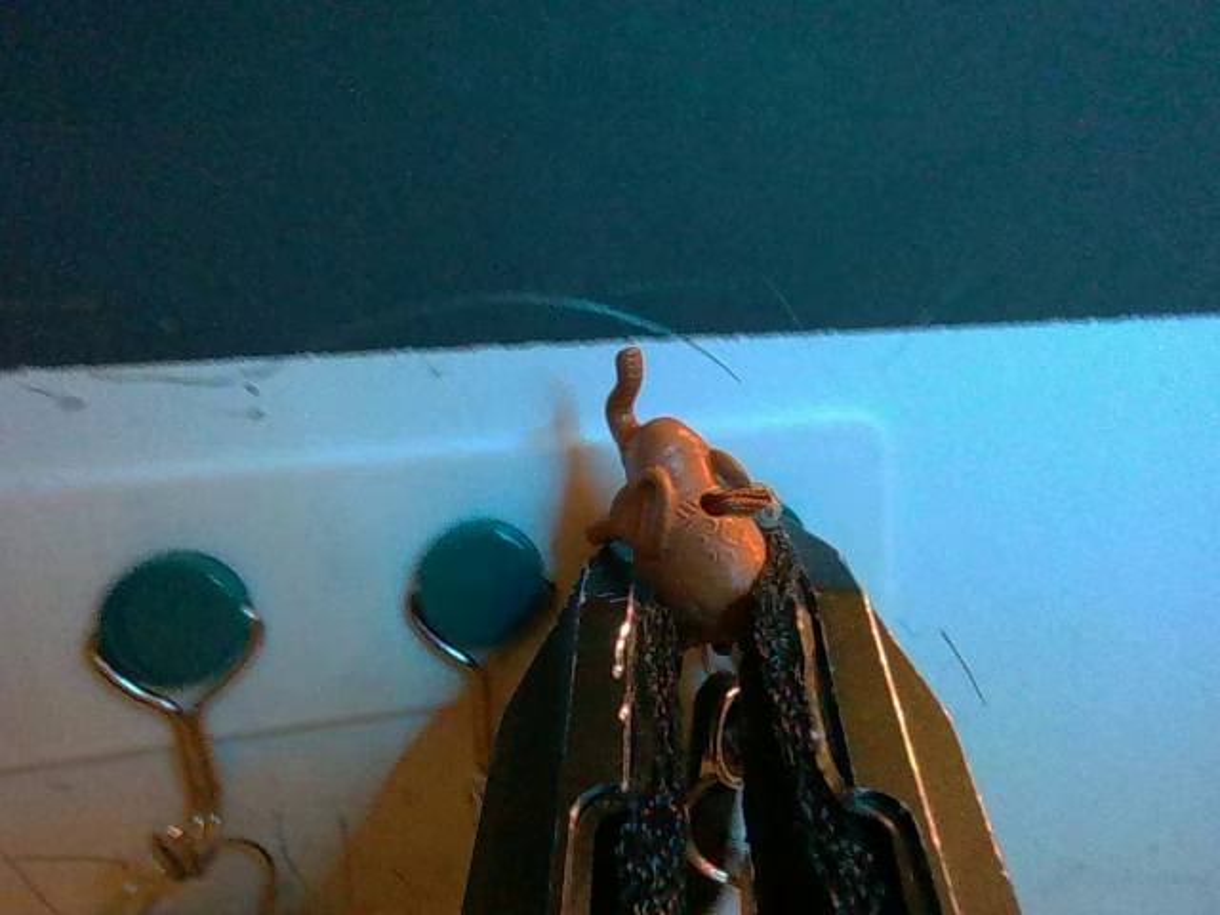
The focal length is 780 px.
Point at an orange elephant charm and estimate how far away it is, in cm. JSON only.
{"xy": [689, 509], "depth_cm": 9.1}
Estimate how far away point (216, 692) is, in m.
0.113
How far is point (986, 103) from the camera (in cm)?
14.4
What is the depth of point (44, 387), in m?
0.111
